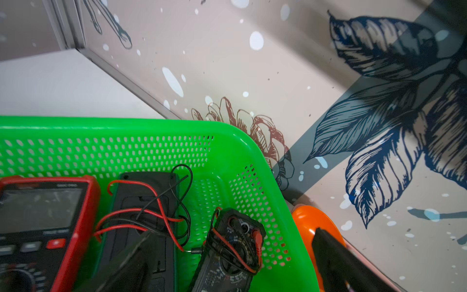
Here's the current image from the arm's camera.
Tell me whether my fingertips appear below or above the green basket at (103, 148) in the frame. below
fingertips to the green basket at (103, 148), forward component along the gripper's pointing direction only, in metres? 0.111 m
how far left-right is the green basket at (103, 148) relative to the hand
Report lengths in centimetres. left by 16.1 cm
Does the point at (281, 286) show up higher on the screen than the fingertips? no
